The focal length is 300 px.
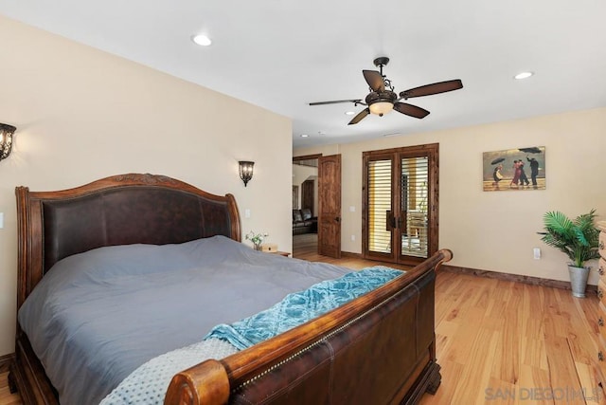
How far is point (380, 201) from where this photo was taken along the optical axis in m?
6.21

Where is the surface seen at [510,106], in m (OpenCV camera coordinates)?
(2.84, -1.31, 4.05)

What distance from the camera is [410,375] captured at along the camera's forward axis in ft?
5.72

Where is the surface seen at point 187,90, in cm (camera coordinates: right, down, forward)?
(-128, -123, 327)

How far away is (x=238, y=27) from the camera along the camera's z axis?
2.28 metres

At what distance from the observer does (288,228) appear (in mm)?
4586

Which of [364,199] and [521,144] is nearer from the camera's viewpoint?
[521,144]

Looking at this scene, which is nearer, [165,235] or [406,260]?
[165,235]

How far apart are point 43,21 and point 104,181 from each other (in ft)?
4.13

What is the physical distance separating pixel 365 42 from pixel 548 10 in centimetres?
124

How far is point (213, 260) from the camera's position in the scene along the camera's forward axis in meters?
2.73

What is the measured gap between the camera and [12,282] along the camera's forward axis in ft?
7.39

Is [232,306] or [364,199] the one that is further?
[364,199]

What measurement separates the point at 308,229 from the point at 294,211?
0.94 m

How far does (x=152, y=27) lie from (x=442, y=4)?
2129mm

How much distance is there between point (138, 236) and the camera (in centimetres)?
270

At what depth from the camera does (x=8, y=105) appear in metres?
2.21

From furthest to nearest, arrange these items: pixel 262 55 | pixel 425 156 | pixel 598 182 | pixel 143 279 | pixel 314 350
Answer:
pixel 425 156 → pixel 598 182 → pixel 262 55 → pixel 143 279 → pixel 314 350

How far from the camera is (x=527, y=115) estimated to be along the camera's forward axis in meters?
4.44

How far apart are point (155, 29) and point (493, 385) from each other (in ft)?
11.9

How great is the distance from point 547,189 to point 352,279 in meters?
4.12

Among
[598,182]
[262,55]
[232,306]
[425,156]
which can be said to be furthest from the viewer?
[425,156]

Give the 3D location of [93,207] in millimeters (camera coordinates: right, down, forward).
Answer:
(-1744, 39, 2463)
